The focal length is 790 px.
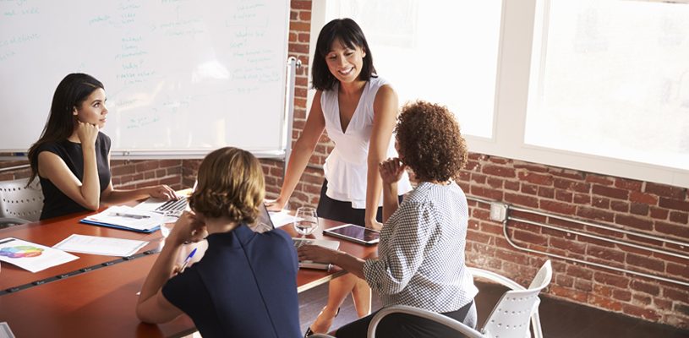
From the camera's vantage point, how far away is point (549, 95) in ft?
16.0

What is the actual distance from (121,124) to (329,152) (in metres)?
1.72

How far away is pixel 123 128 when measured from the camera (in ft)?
14.3

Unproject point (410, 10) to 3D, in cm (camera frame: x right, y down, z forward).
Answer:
(44, -106, 525)

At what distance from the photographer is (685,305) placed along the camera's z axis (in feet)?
14.9

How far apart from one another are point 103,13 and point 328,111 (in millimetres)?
1417

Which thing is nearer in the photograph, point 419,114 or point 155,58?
point 419,114

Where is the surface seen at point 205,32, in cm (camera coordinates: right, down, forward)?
(-81, -80, 459)

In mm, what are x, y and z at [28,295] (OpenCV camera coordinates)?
(-970, 388, 2416)

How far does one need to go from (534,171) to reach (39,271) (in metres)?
3.19

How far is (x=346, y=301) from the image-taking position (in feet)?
15.3

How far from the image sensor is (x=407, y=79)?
534cm

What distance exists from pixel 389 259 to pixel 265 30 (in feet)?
8.27

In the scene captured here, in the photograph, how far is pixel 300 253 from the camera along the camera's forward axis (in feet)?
9.29

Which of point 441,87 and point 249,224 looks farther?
point 441,87

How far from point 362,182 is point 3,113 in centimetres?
186

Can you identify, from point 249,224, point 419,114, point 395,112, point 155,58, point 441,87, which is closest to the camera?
point 249,224

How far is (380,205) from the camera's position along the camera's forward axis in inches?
142

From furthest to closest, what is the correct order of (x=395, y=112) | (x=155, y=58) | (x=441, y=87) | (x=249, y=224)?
(x=441, y=87) > (x=155, y=58) > (x=395, y=112) > (x=249, y=224)

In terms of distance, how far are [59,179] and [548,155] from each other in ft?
9.42

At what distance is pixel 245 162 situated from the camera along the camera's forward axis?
7.23ft

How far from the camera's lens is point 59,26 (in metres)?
4.04

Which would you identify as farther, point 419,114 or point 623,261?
point 623,261
